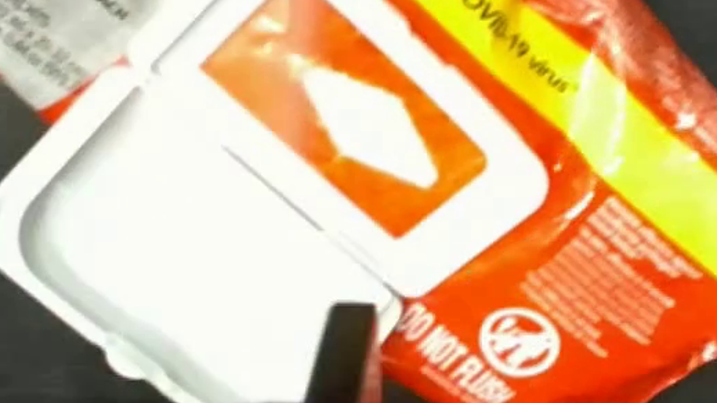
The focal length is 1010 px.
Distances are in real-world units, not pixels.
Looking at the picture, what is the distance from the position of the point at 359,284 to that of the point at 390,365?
3.3 centimetres

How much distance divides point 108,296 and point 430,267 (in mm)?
90

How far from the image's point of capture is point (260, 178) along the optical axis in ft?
0.96

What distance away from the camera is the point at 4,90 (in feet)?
1.10

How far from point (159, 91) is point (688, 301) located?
0.526 feet

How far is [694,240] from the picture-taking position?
0.28m

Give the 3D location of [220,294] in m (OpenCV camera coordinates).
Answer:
(-0.038, 0.026, 0.289)

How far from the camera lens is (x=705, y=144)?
0.27 meters

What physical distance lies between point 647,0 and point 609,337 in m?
0.10

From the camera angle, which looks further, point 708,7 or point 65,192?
point 708,7

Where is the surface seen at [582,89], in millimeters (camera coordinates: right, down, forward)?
(61, -31, 273)

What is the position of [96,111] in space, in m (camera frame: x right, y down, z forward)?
(-0.068, -0.024, 0.276)

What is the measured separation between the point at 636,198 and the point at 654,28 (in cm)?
4.9

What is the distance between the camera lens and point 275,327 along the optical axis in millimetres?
293

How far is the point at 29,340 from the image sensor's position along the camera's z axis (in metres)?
0.37

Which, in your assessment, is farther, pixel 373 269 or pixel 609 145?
pixel 373 269

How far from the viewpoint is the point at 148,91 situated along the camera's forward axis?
0.28m

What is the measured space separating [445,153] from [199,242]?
73 millimetres

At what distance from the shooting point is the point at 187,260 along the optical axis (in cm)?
28.7

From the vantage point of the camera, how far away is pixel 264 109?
0.29 metres

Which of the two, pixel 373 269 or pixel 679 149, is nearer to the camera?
pixel 679 149
